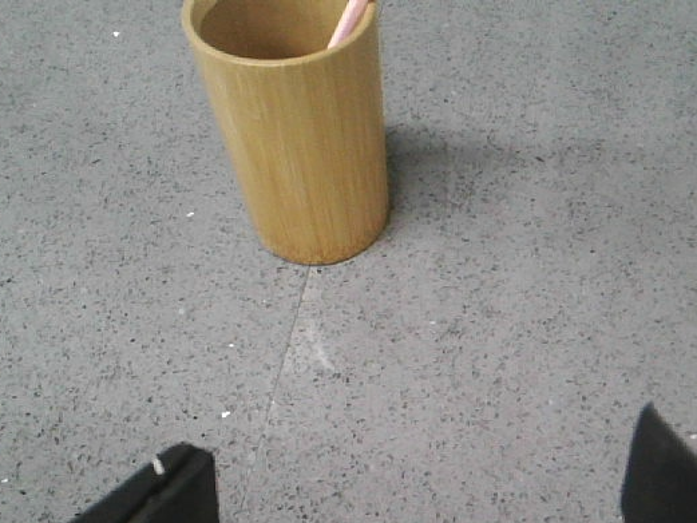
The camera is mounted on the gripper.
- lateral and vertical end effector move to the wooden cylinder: 0.049 m left, 0.053 m up
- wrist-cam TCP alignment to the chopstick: 0.030 m left, 0.083 m up
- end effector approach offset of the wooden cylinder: 0.189 m
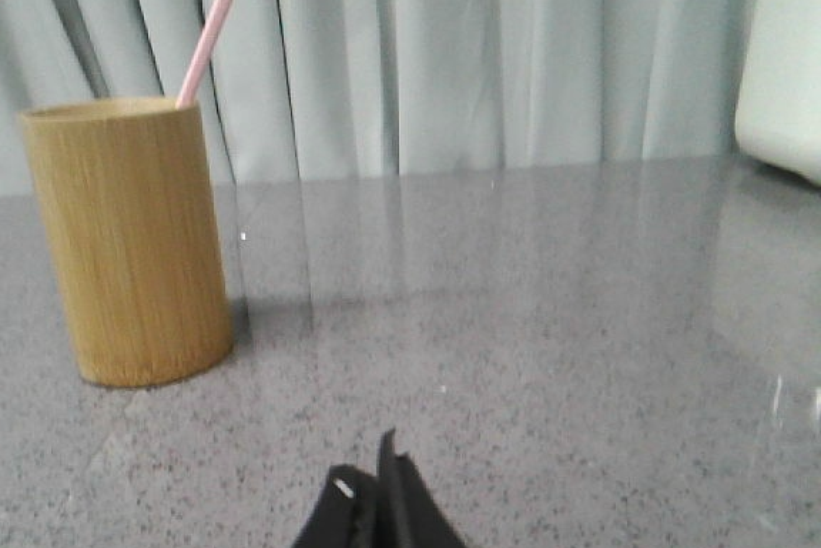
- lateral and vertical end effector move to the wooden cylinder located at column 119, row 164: 0.109 m left, 0.028 m up
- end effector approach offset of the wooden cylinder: 0.210 m
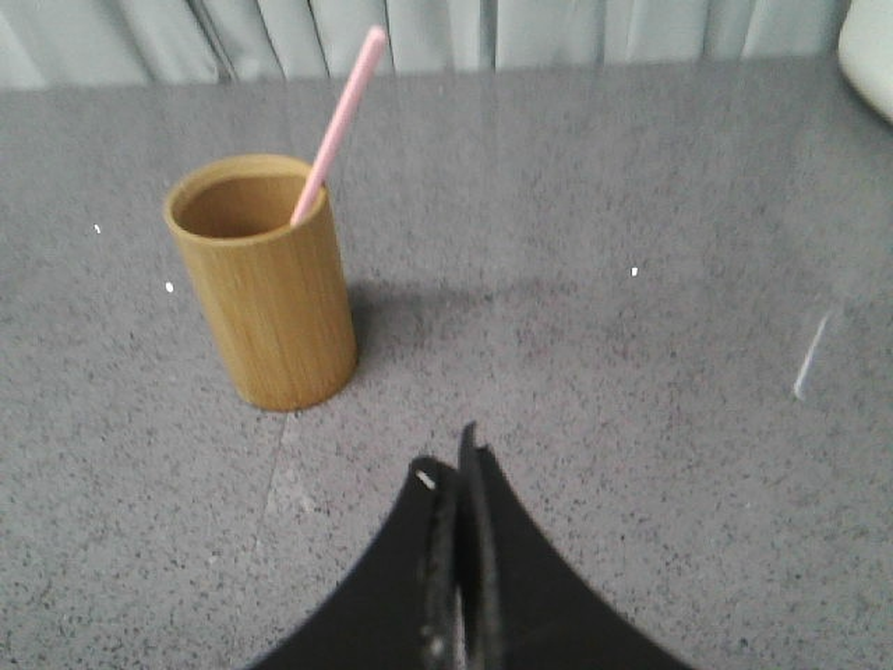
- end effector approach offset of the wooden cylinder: 0.229 m
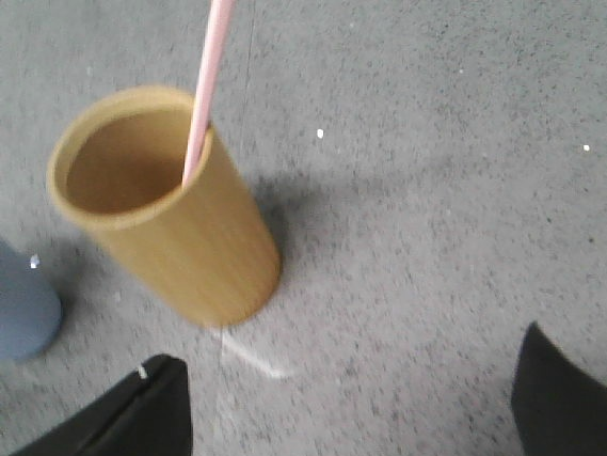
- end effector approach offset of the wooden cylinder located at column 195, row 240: 0.146 m
